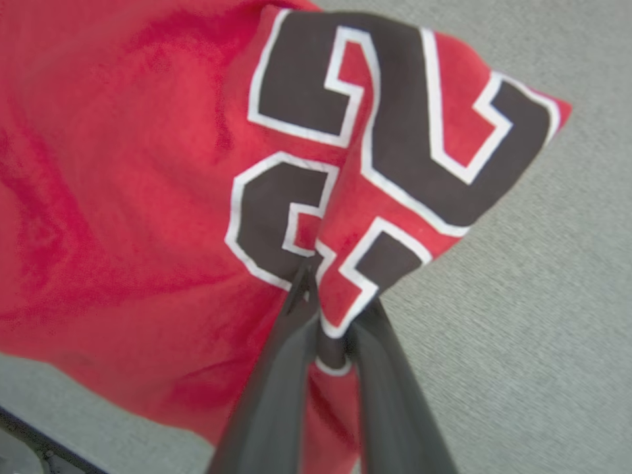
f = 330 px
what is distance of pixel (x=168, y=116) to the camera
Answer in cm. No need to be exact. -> Somewhere near 11 cm.
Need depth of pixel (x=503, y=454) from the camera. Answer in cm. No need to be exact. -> It's roughly 17 cm from the lens.
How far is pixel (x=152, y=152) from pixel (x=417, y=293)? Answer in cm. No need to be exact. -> About 13 cm apart.
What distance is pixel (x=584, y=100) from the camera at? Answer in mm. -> Approximately 193 mm.
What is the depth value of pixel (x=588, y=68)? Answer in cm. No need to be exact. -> Around 20 cm.
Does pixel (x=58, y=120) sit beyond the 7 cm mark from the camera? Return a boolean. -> True
